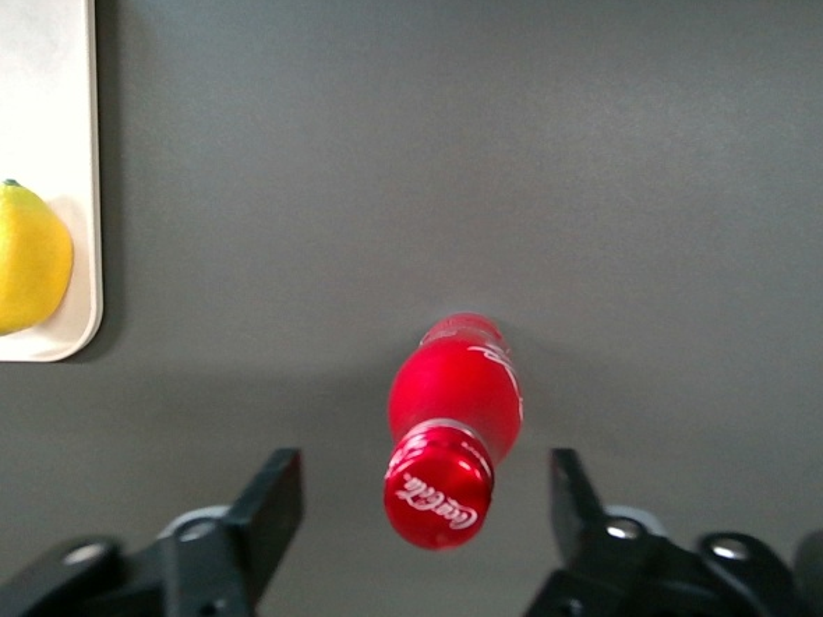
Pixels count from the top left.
### Left/right offset of the lemon @ 28,257 with respect to the end effector? No need to be exact.
9 in to the left.

### Tell me the up/down offset of the lemon @ 28,257 relative to the end effector's line of sight in the wrist image. No need to be exact.
2 in up.

### For alignment with the bottle @ 454,423, would you move the gripper left or right?
Right.

### In the hand cam, gripper up or down to aim squarely at the bottle @ 454,423?
Up.

